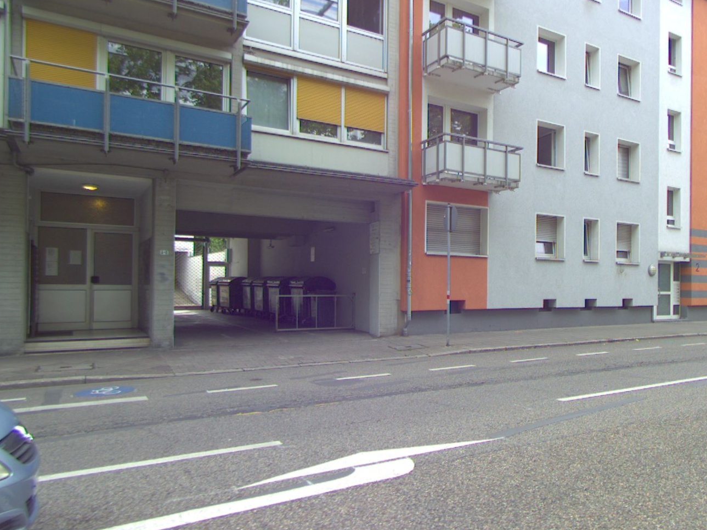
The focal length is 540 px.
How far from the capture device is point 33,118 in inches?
365

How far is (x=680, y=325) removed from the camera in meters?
16.3

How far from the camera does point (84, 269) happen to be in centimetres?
1308

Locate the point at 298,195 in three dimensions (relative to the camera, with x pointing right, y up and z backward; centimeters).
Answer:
(-131, 162, -1337)

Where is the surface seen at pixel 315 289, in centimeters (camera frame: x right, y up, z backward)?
(-104, -67, -1536)

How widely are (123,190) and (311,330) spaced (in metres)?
5.51

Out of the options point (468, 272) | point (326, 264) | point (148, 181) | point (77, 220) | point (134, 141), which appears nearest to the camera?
point (134, 141)

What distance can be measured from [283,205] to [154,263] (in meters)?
3.28

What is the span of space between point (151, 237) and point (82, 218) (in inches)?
108

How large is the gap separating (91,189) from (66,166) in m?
2.31

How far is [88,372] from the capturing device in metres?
8.75

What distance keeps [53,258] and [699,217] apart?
21.5 meters

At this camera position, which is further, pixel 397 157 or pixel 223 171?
pixel 397 157

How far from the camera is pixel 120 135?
988 centimetres

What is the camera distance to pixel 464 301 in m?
14.7

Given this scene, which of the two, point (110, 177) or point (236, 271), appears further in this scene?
point (236, 271)

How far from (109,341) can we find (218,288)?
10891 mm

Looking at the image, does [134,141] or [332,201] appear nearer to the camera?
[134,141]

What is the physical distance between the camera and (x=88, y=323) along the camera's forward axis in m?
13.1

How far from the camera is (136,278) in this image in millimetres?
13509

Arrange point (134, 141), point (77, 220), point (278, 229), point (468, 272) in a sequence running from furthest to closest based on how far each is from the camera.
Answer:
point (278, 229) > point (468, 272) > point (77, 220) > point (134, 141)

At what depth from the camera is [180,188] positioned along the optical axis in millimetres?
12143

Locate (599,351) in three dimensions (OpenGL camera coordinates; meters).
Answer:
(5.20, -1.75, -10.99)
